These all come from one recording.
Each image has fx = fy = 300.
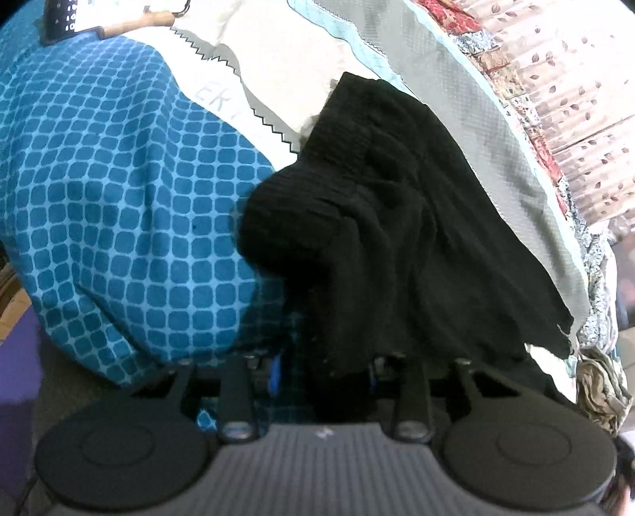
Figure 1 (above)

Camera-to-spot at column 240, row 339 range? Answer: Around 5.4 in.
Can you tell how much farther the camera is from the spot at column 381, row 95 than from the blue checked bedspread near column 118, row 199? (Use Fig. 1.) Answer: Around 5.6 in.
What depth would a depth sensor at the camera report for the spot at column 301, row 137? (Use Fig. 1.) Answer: Around 8.3 in.
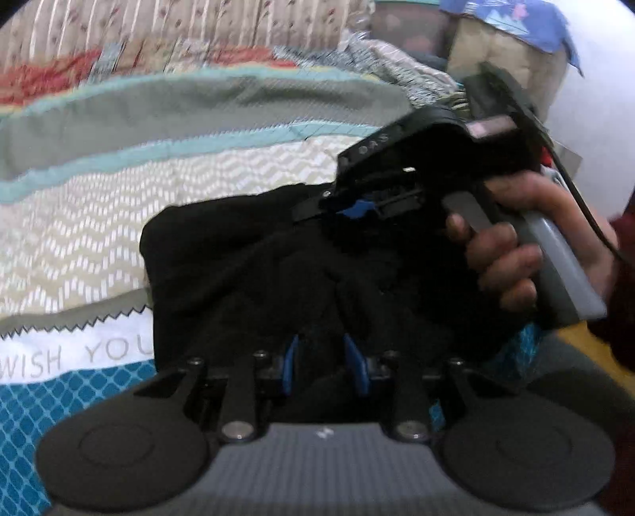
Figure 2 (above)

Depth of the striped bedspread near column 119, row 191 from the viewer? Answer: Around 11.1 in.
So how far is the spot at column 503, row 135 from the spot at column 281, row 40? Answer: Around 55.0 in.
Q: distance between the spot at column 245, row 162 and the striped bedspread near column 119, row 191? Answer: Around 6.9 in.
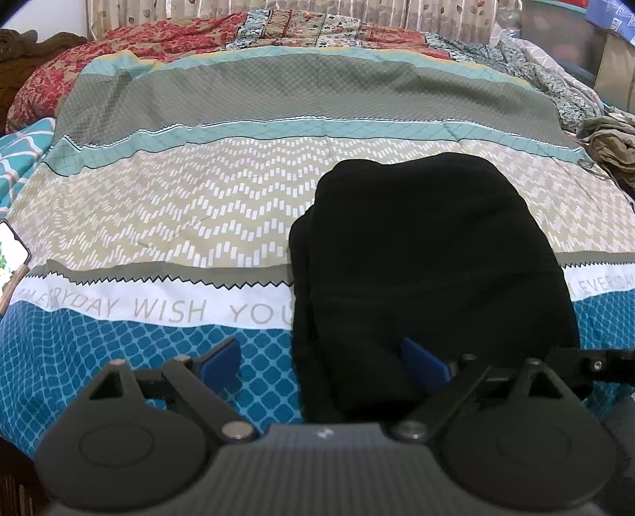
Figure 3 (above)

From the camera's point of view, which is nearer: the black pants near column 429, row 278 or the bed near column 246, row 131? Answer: The black pants.
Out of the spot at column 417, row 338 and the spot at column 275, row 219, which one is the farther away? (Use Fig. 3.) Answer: The spot at column 275, row 219.
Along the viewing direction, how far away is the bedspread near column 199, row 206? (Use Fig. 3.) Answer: Around 11.2 in.
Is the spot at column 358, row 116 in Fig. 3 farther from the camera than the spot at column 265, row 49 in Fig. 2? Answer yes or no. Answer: No.
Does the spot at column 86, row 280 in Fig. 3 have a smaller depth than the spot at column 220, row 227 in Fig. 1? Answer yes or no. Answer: No.
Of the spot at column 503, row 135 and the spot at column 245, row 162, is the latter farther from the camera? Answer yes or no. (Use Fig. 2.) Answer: Yes.
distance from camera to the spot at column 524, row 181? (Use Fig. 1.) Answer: Around 21.9 in.
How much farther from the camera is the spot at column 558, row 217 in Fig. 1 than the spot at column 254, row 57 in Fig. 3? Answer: 3.2 in.
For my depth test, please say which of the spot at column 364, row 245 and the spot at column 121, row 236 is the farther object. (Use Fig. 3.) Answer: The spot at column 121, row 236.
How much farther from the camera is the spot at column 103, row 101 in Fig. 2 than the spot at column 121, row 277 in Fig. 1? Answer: 11.5 in.
